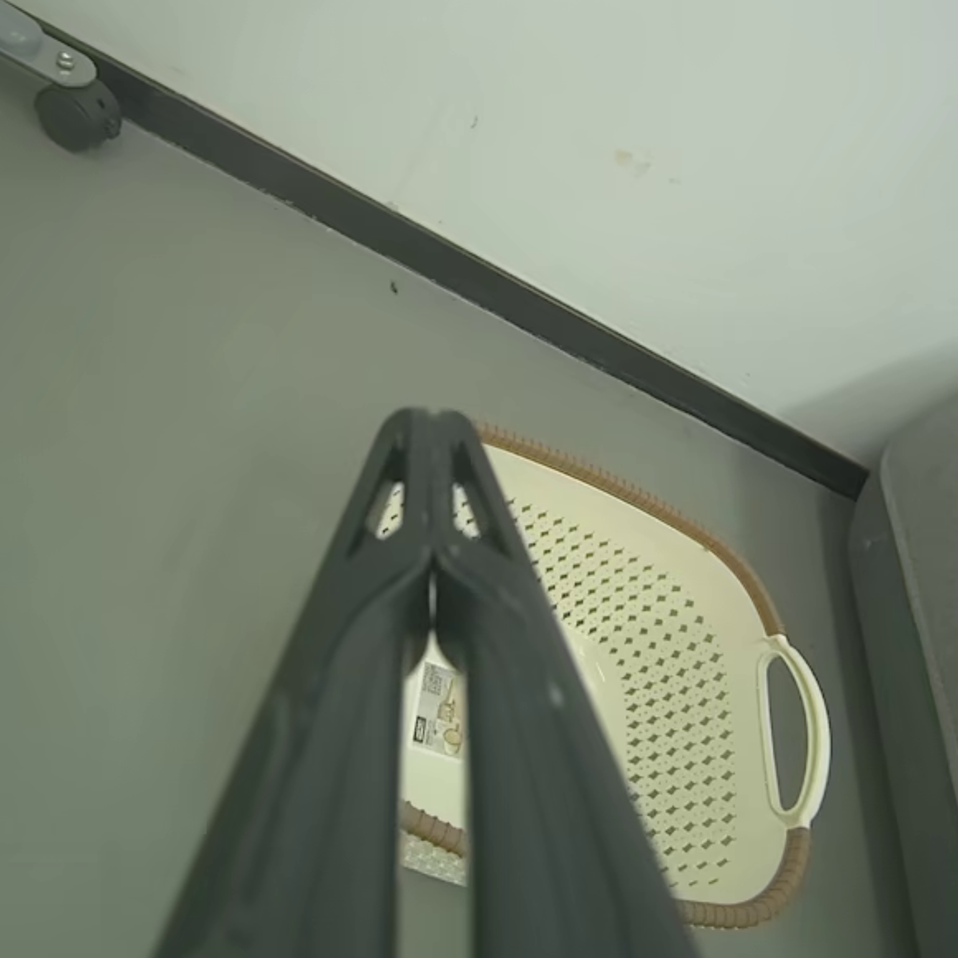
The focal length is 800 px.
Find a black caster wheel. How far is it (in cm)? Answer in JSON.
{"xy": [76, 109], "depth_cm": 65.4}
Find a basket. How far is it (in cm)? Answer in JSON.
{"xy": [663, 608], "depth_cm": 58.6}
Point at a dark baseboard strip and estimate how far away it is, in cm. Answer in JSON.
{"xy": [164, 113], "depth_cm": 72.0}
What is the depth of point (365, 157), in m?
0.718
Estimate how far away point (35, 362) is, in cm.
56.1
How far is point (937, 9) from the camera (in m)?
0.544
